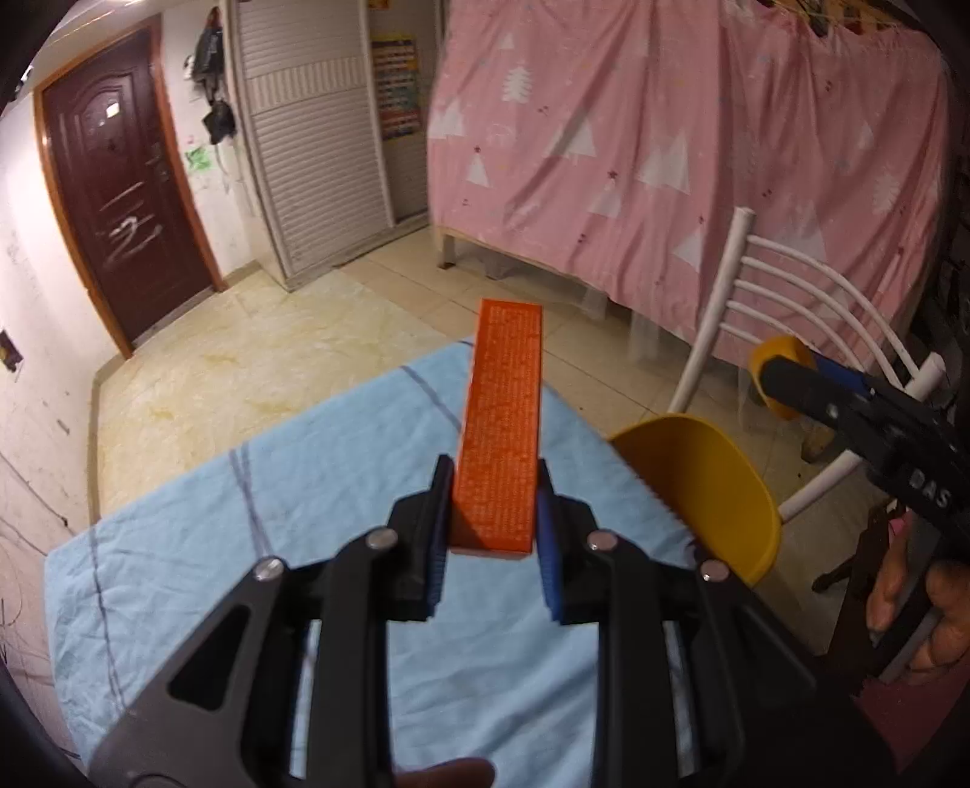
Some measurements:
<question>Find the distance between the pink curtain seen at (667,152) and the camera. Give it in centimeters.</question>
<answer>The depth is 94.7 cm.</answer>
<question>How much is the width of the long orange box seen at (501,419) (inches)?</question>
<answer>That'd be about 0.9 in.</answer>
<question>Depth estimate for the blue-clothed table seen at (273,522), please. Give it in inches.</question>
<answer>Its depth is about 8.4 in.</answer>
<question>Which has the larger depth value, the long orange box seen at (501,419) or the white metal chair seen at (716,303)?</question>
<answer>The farther one is the white metal chair.</answer>
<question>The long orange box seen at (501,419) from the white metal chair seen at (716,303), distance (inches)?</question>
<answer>The distance is about 20.0 in.</answer>
